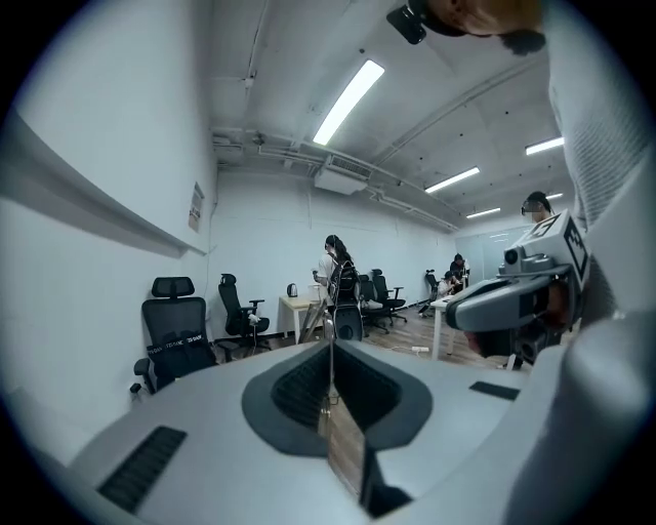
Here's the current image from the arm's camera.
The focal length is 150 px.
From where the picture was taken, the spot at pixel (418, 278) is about 4.34 m away.
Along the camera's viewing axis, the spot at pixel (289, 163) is 2.62 m out.
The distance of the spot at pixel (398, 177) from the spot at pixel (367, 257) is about 1.86 m.
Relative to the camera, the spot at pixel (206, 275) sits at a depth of 2.09 m.
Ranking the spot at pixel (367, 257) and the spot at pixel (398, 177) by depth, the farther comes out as the spot at pixel (367, 257).
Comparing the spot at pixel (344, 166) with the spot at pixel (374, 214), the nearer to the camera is the spot at pixel (344, 166).
